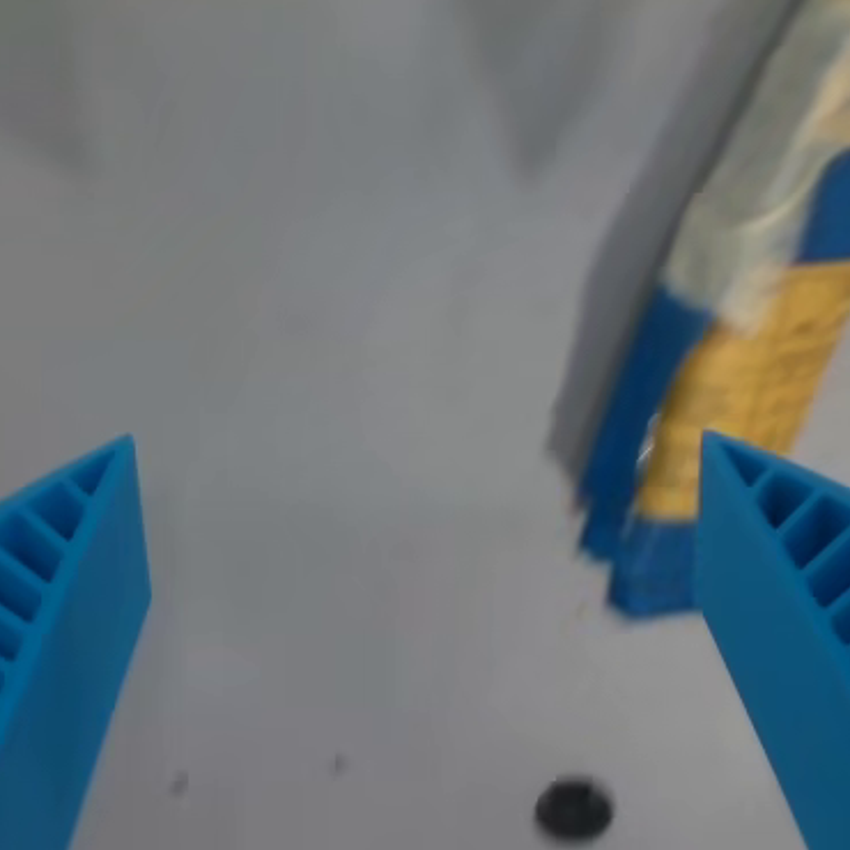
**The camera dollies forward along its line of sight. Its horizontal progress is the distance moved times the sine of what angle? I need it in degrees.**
~20 deg.

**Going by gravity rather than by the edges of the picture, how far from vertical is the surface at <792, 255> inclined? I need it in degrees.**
~61 deg.

